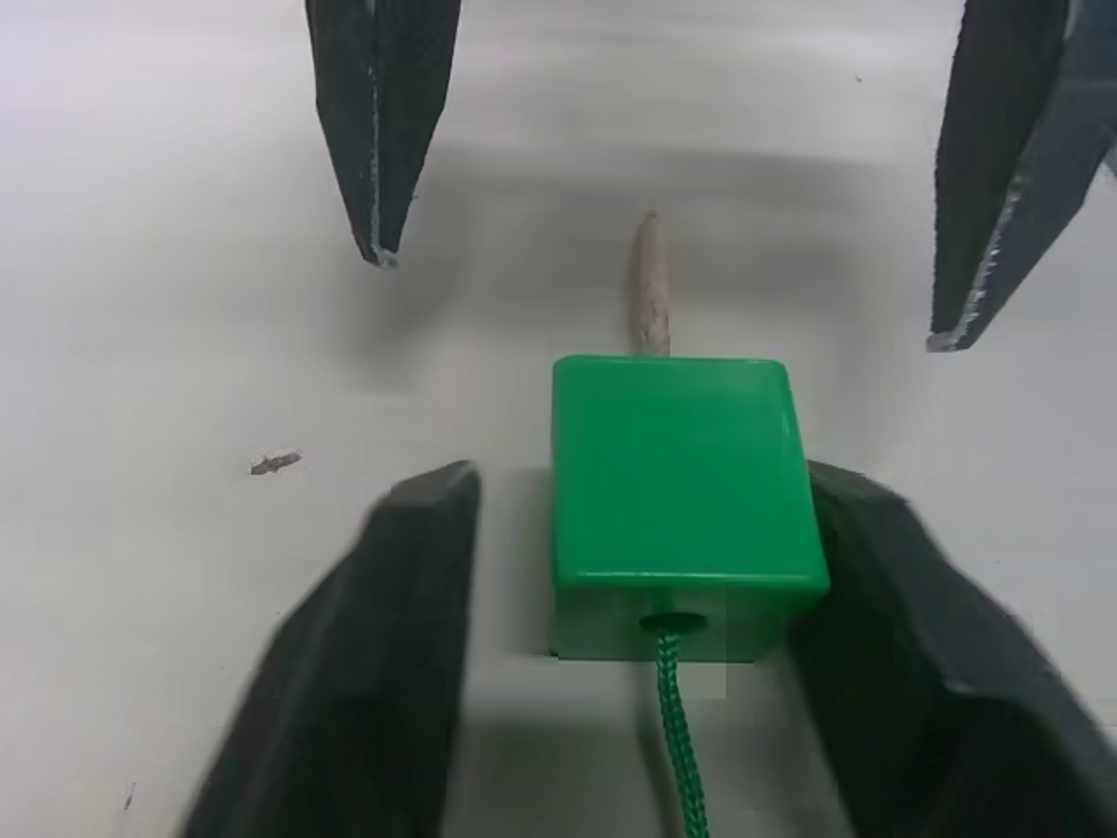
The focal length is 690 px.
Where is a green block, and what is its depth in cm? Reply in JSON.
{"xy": [685, 510], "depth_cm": 7.5}
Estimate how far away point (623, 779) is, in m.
0.083
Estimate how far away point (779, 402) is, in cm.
8.3
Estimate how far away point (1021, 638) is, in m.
0.062
